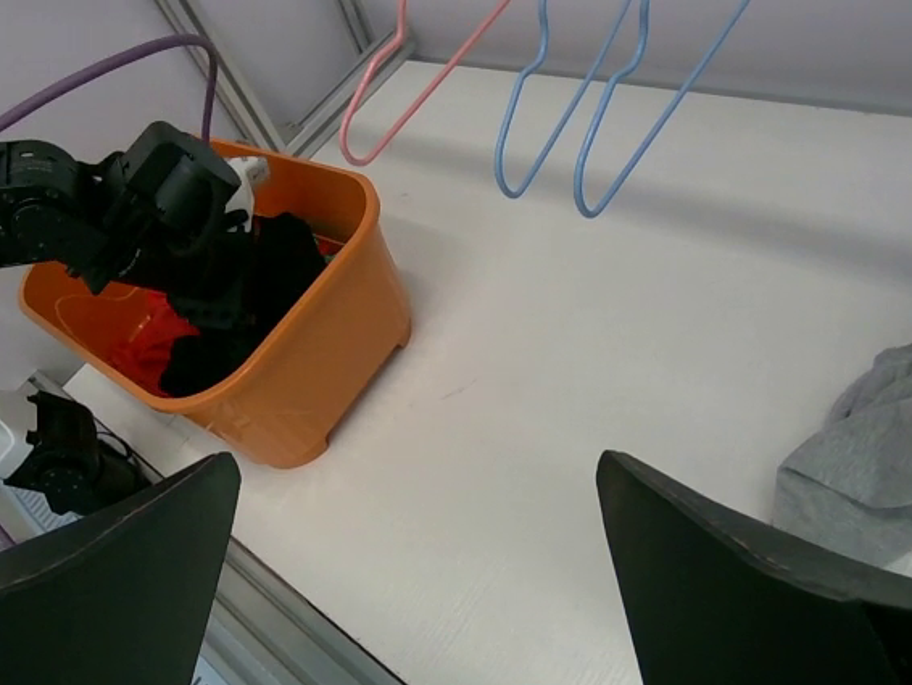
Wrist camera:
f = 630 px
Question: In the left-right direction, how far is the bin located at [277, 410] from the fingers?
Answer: left 121 mm

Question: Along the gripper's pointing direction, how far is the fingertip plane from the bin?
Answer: approximately 251 mm

